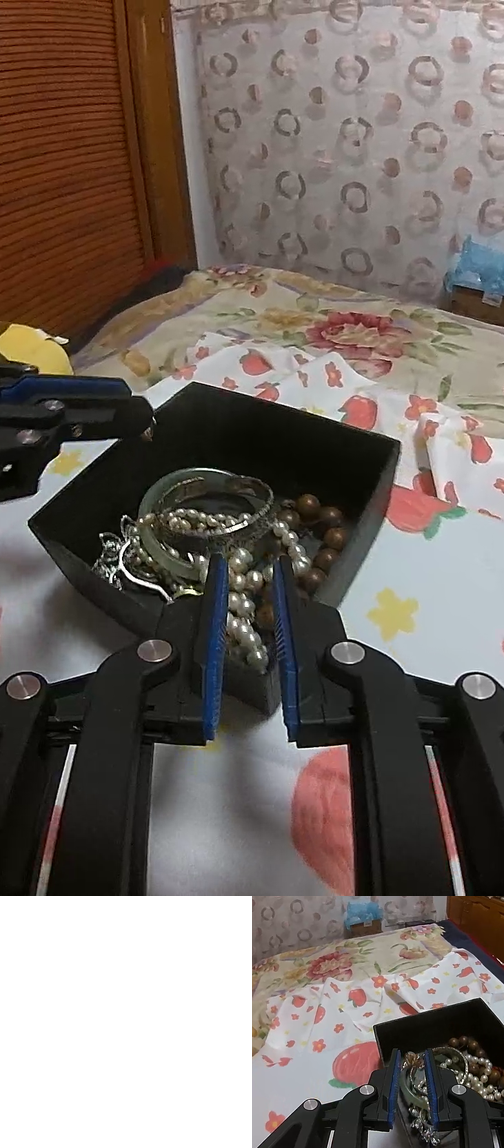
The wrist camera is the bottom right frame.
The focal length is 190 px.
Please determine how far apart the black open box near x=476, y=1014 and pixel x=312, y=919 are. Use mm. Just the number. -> 1886
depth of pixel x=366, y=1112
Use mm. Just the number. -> 75
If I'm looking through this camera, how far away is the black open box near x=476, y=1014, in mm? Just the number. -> 195
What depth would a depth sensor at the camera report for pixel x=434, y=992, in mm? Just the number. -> 657
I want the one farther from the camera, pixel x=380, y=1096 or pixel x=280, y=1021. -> pixel x=280, y=1021
